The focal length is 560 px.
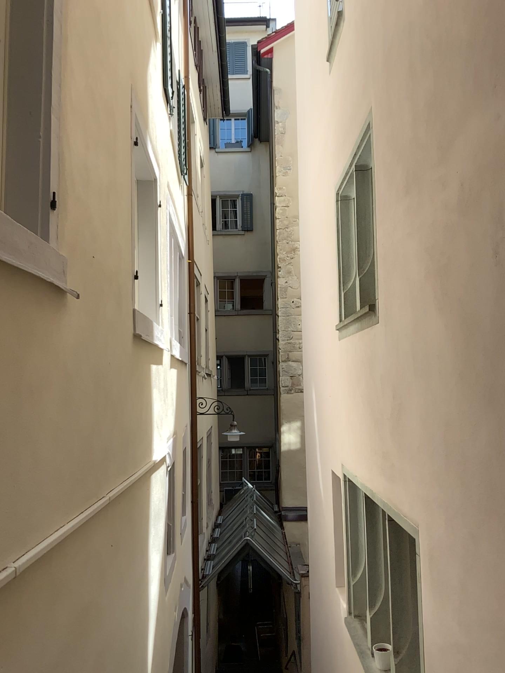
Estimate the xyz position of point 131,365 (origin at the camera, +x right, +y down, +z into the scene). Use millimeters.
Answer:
(-795, 201, 3652)

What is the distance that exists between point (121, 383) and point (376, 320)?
172 centimetres

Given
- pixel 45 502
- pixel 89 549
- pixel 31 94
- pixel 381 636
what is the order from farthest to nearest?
pixel 381 636 → pixel 89 549 → pixel 31 94 → pixel 45 502

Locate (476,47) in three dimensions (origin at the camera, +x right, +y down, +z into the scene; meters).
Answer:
(0.83, -1.07, 2.08)

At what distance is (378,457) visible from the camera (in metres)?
3.70

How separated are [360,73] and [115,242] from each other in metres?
2.26

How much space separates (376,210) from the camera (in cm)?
368

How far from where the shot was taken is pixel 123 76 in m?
3.46

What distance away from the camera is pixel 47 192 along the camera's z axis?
2.14m

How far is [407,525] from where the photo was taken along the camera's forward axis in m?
3.08

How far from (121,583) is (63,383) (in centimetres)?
153

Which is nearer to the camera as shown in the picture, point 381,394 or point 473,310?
point 473,310

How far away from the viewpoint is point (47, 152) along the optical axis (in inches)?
85.0

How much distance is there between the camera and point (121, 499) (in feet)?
10.4

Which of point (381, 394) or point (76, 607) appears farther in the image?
point (381, 394)

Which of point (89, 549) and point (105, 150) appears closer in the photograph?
point (89, 549)

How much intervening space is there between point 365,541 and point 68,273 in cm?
291

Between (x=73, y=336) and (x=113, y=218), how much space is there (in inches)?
36.3

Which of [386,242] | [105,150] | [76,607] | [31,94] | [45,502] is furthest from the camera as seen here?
[386,242]

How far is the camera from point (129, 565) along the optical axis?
11.1ft

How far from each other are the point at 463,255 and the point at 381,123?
4.90 ft

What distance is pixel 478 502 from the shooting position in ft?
6.97

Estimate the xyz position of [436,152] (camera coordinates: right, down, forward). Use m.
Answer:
(0.82, -0.81, 2.51)
